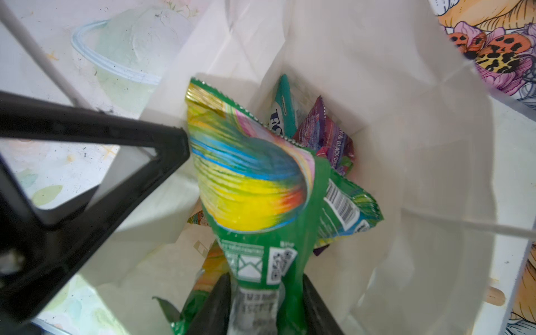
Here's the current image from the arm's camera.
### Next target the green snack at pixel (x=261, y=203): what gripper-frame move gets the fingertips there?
right: 1 mm, up: 44 mm, forward: 2 mm

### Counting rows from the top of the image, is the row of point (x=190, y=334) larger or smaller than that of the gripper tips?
larger

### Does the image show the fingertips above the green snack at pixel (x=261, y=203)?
no

